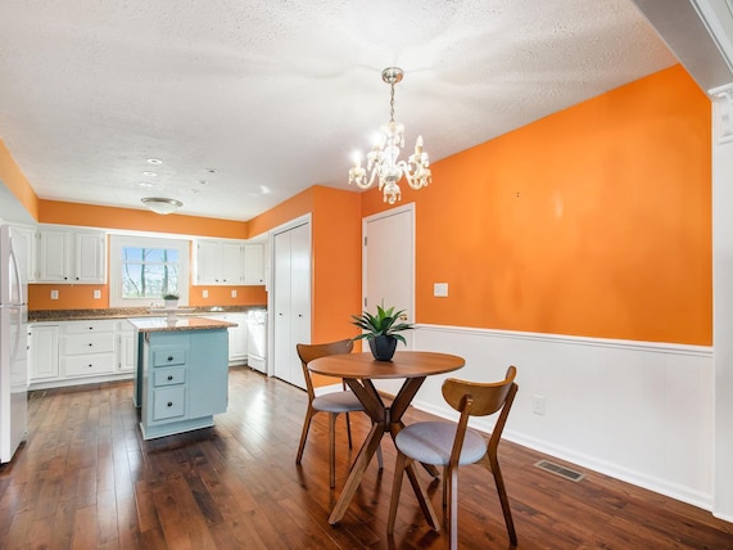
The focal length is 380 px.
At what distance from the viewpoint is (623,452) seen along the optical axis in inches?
90.9

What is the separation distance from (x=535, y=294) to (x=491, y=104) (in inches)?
56.2

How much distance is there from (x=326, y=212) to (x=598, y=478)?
3.59 meters

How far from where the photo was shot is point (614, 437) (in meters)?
2.35

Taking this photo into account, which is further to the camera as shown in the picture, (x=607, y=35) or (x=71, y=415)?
(x=71, y=415)

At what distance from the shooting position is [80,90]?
2448 millimetres

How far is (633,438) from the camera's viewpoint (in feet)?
7.43

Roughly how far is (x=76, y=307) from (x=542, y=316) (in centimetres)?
625

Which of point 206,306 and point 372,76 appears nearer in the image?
point 372,76

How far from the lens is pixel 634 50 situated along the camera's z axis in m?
2.02

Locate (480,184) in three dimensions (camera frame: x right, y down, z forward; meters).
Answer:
(1.01, -0.80, 3.28)

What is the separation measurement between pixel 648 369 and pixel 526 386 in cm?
84

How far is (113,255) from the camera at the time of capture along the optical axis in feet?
19.3

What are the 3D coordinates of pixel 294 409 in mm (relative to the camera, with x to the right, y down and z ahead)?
(-737, 1383, 3891)

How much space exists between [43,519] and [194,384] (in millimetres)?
1334

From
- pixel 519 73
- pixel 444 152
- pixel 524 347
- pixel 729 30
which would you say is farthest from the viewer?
pixel 444 152

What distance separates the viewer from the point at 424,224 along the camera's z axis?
151 inches

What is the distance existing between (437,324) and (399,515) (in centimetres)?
192

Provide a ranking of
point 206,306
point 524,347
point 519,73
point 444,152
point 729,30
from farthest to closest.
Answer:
point 206,306 > point 444,152 > point 524,347 > point 519,73 > point 729,30

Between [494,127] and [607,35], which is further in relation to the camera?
[494,127]

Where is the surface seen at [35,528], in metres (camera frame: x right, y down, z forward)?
(-1.68, 1.29, 1.95)

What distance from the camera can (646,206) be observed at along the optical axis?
226 cm

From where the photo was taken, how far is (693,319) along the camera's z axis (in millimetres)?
2062
